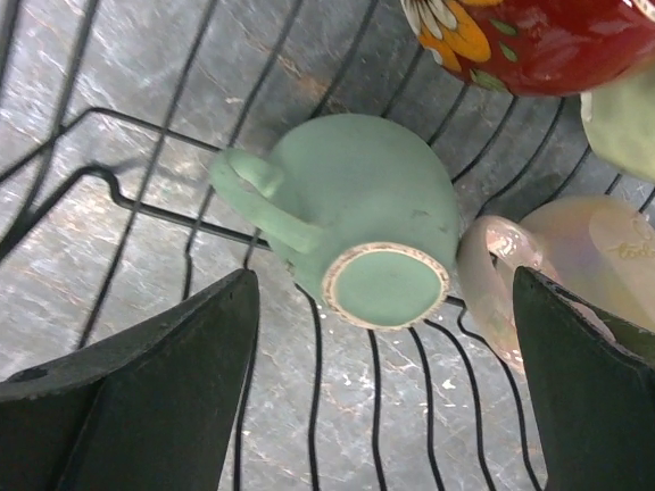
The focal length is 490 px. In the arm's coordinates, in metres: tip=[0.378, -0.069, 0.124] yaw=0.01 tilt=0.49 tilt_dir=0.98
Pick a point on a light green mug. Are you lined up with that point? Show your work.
Light green mug: at (349, 201)
Going straight down, the gripper lands at: (362, 243)
Offset right in the image ~ -0.001 m
Offset up in the image ~ 0.009 m
Image right, in the arm's axes = (cos(yaw), sin(yaw)) = (cos(0.01), sin(0.01)) = (1.000, 0.010)
Image up, in the arm's axes = (-sin(yaw), cos(yaw)) = (-0.010, 1.000)
Move = offset right * image right + offset up * image up = -0.001 * (1.000, 0.010) + 0.009 * (-0.010, 1.000) = (-0.001, 0.009) m
Goal = tip + move = (0.378, -0.069) + (-0.001, 0.009) = (0.377, -0.060) m
Distance to move = sqrt((-0.001)**2 + 0.009**2) = 0.009 m
Lined up (within 0.02 m)? 0.009 < 0.02, so yes
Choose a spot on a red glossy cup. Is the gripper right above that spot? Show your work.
Red glossy cup: at (539, 18)
Going straight down, the gripper lands at: (362, 243)
Offset right in the image ~ 0.053 m
Offset up in the image ~ 0.071 m
Image right, in the arm's axes = (cos(yaw), sin(yaw)) = (cos(0.01), sin(0.01)) = (1.000, 0.010)
Image up, in the arm's axes = (-sin(yaw), cos(yaw)) = (-0.010, 1.000)
Move = offset right * image right + offset up * image up = 0.053 * (1.000, 0.010) + 0.071 * (-0.010, 1.000) = (0.052, 0.072) m
Goal = tip + move = (0.378, -0.069) + (0.052, 0.072) = (0.430, 0.003) m
Distance to move = sqrt(0.052**2 + 0.072**2) = 0.089 m
Lined up (within 0.02 m)? 0.089 >= 0.02, so no
